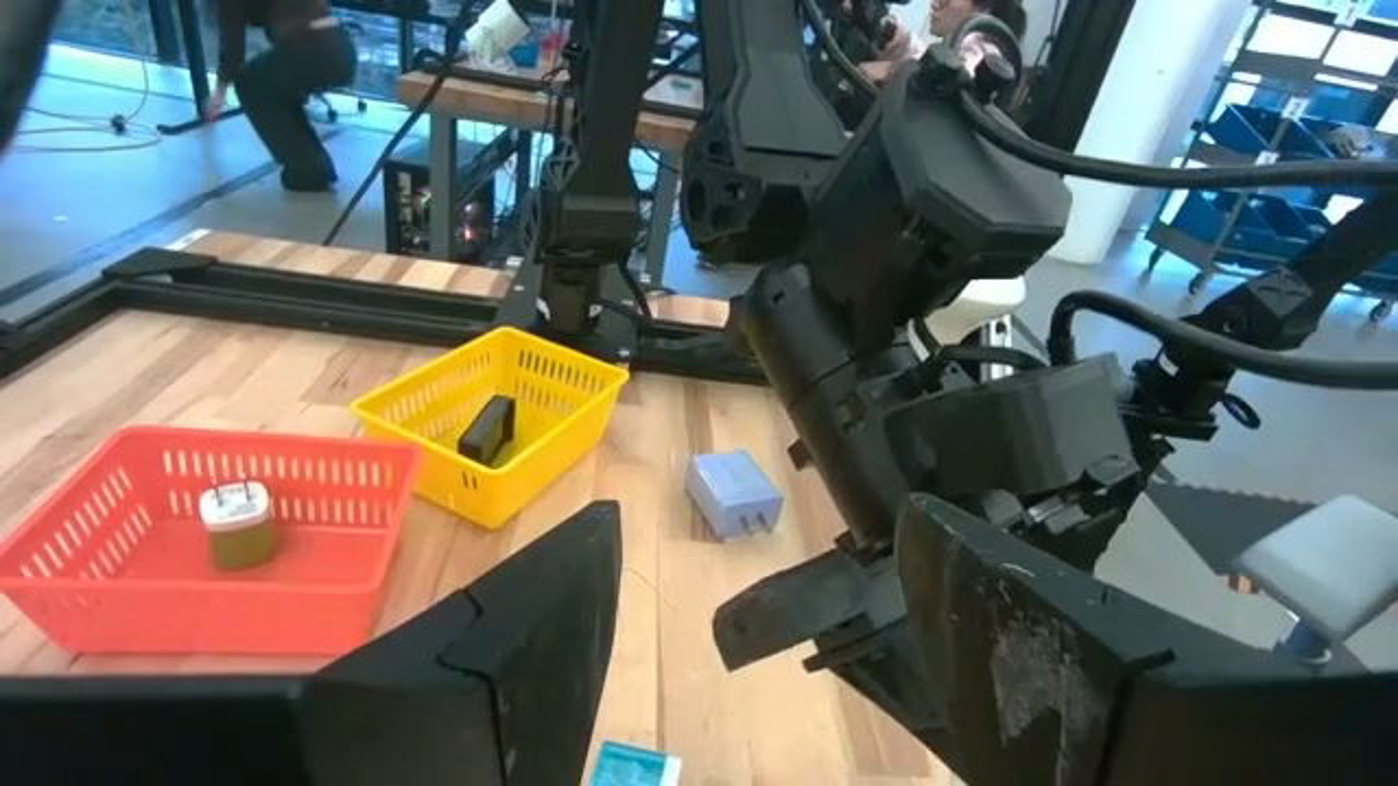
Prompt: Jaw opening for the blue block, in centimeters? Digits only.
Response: 5.8

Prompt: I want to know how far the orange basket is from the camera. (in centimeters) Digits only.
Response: 38.0

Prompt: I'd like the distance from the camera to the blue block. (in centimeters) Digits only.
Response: 45.7

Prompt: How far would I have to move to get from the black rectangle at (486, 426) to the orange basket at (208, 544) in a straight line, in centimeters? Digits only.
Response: 16.3

